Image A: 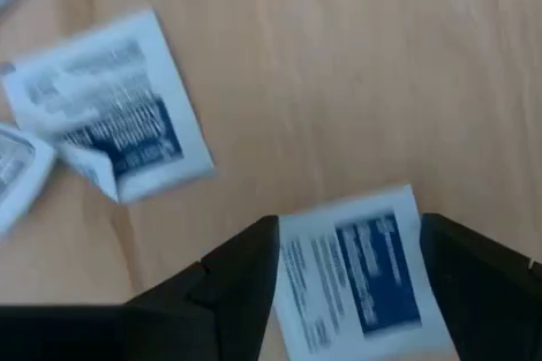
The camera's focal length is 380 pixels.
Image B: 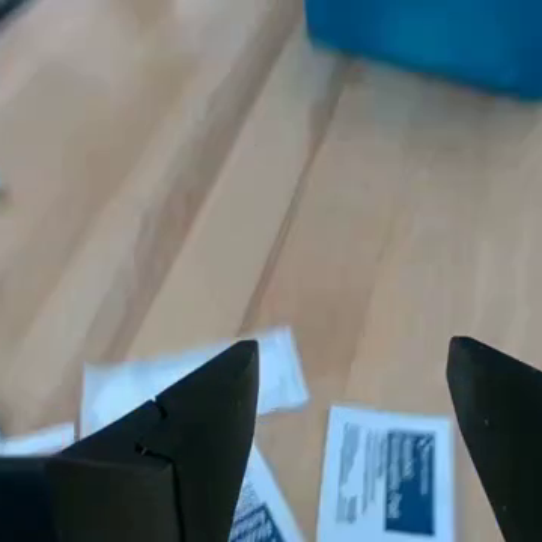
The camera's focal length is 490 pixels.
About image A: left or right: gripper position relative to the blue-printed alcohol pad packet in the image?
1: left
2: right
2

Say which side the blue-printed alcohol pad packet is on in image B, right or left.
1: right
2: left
1

